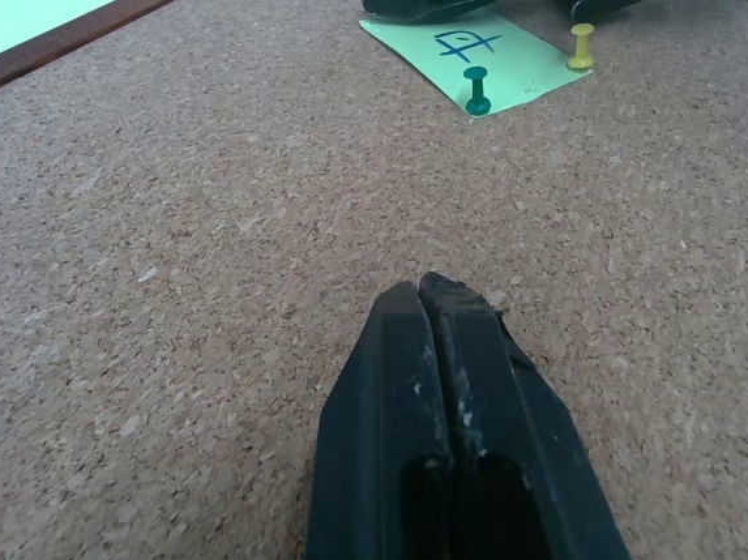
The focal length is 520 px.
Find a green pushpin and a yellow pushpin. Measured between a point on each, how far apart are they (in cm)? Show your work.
Green pushpin: pixel (477, 90), depth ~ 15.3 cm
Yellow pushpin: pixel (582, 46), depth ~ 16.7 cm
Offset across the image ~ 4.2 cm
Depth offset = 16.7 - 15.3 = 1.4 cm
Total distance = sqrt(offset across the image**2 + depth offset**2) = sqrt(4.2**2 + 1.4**2) = 4.4 cm
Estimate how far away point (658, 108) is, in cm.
15.5
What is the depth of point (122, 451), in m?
0.089
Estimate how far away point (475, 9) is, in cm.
20.5
